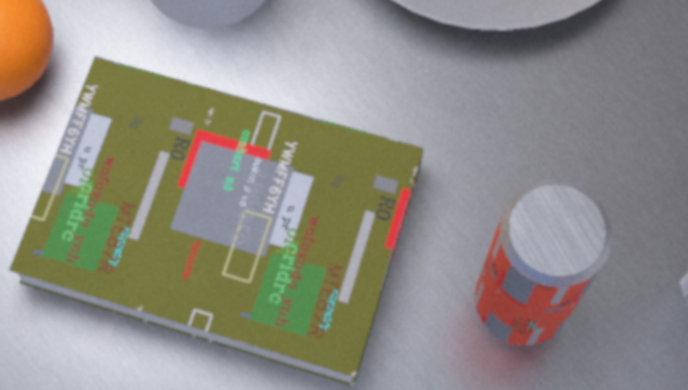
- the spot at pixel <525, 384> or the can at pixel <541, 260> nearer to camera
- the can at pixel <541, 260>
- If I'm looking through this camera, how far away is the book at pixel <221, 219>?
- about 30.3 inches
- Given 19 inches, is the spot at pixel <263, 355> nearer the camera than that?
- no
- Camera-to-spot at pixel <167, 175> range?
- about 30.6 inches
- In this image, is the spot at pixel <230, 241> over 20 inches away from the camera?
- yes
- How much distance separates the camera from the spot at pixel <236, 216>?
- about 30.3 inches
